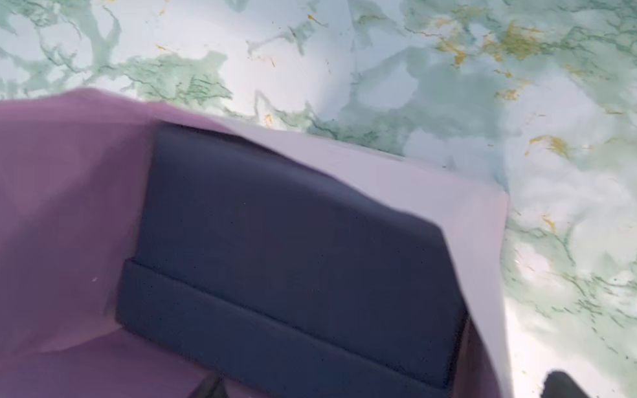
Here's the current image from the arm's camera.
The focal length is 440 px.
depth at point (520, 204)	9.4 inches
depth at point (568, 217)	9.0 inches
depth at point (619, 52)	8.0 inches
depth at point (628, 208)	8.4 inches
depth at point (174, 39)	12.9 inches
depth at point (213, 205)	6.4 inches
